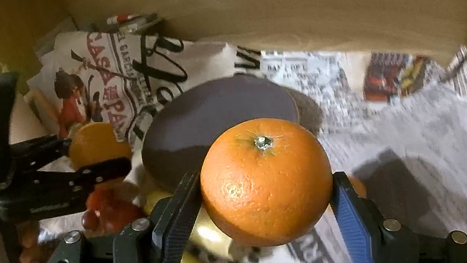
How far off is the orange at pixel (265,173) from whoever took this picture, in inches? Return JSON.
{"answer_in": 3.6}
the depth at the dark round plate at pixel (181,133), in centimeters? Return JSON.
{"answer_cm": 30.7}
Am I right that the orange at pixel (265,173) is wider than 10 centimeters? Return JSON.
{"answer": false}
